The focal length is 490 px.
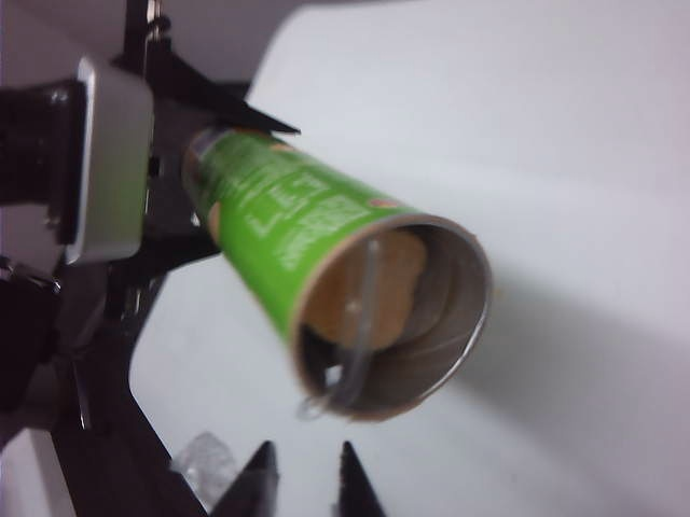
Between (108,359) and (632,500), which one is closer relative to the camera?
(632,500)

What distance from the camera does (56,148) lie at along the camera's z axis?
189 millimetres

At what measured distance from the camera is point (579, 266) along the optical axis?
0.25 m

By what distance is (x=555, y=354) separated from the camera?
0.24 metres

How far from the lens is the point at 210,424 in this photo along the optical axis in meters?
0.41

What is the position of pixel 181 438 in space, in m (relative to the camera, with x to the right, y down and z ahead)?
(-0.150, 0.161, 0.436)

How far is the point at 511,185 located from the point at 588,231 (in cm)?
5.6

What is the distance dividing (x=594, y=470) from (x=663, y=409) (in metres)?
0.04

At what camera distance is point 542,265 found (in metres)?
0.26

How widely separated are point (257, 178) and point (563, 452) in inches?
7.18

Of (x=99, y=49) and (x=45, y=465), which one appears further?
(x=99, y=49)

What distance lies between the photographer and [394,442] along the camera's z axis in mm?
284

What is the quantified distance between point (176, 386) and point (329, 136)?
279 mm

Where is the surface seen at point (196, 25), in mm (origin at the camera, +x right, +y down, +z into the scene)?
(-498, -748, 1589)

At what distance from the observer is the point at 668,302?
0.21m

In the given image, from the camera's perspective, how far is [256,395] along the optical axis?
0.39m

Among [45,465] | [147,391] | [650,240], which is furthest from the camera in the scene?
[147,391]
